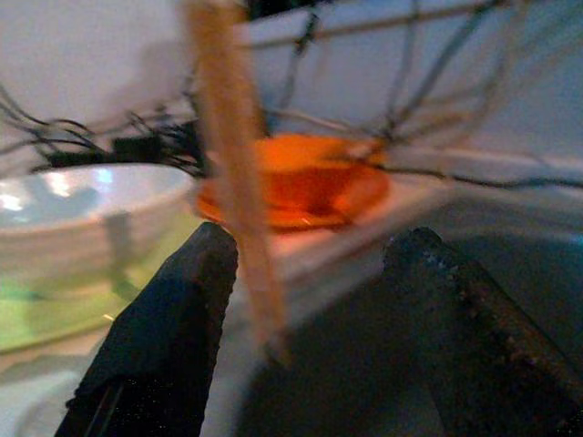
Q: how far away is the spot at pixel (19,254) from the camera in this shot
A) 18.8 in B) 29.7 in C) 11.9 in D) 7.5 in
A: D
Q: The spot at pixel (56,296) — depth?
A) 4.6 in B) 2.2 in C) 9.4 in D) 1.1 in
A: C
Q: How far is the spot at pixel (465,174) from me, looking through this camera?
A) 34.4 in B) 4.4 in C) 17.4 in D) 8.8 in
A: C
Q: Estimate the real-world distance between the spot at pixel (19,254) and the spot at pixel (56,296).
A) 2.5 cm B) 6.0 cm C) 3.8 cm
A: B
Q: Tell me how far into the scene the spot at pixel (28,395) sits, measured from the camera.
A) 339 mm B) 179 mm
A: B
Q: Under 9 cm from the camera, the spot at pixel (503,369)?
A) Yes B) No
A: A
